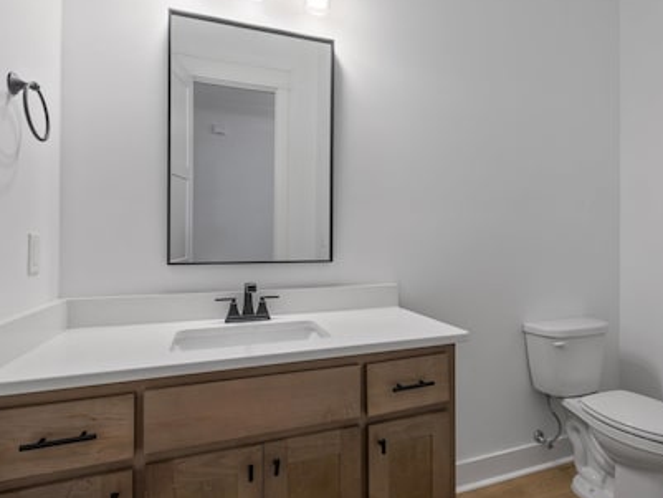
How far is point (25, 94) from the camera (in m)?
1.104
